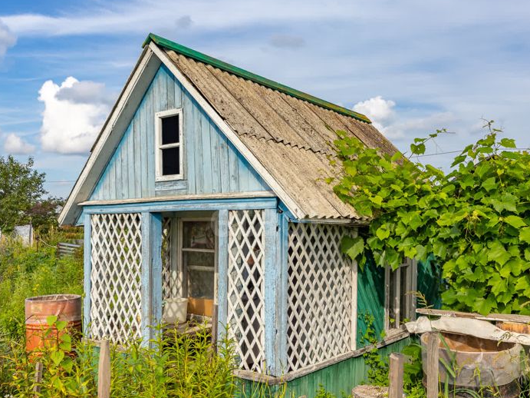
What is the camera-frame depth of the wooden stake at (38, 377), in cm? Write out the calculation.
Edge pixels: (39, 361), (37, 393)
Real size parallel to the image plane ≈ 28.2 cm
Size in pixels = √((39 − 37)² + (393 − 361)²) = 32 px
Focal length ≈ 490 px
Distance from the camera = focal length × real size ÷ size in pixels = 490 × 28.2 ÷ 32 = 431.8 cm
